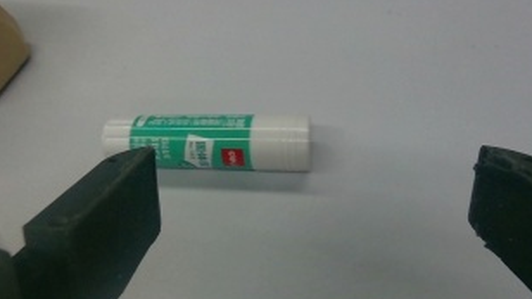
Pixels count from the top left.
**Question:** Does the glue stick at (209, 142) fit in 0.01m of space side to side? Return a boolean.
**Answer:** False

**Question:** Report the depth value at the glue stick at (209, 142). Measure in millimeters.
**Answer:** Looks like 163mm.

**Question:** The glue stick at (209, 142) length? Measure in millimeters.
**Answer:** Estimated 94mm.

